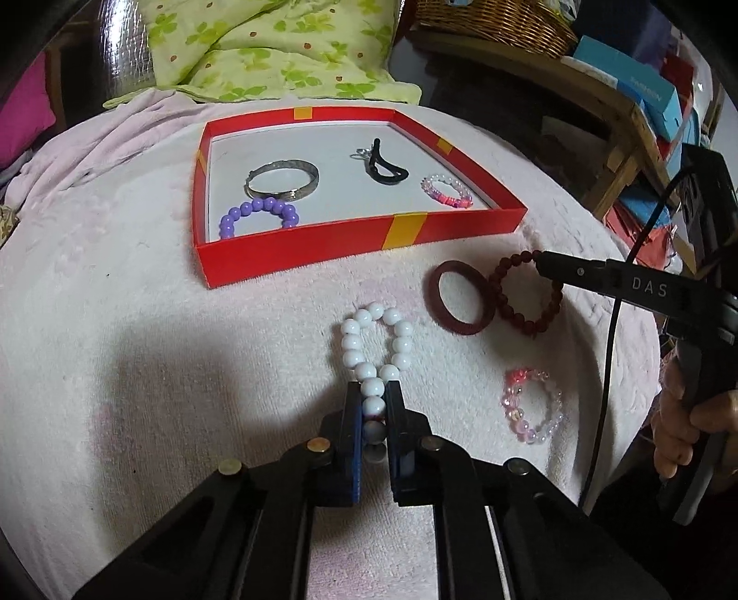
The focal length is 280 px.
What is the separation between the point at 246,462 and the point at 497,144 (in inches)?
25.07

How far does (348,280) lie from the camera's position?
0.544 feet

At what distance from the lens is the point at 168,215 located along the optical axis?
0.183 meters

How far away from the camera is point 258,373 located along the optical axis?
127 mm

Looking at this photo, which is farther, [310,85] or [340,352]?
[310,85]

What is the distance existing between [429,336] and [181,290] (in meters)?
0.149

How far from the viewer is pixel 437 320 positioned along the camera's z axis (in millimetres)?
160

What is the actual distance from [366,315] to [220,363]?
0.263 feet

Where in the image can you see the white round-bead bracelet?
[376, 344]

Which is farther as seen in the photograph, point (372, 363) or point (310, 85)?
point (310, 85)

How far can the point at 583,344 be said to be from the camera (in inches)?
6.91

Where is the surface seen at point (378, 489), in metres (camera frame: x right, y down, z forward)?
(0.004, 0.075, 0.108)

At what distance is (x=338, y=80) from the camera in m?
0.537

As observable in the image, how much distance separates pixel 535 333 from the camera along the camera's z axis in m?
0.168

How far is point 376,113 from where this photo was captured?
0.331 meters

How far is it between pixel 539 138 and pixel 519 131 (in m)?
0.083

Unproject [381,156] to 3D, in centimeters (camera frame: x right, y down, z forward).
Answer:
(1.4, -17.3, 27.0)

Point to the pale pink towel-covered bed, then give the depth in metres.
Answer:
(138,323), 0.127 metres
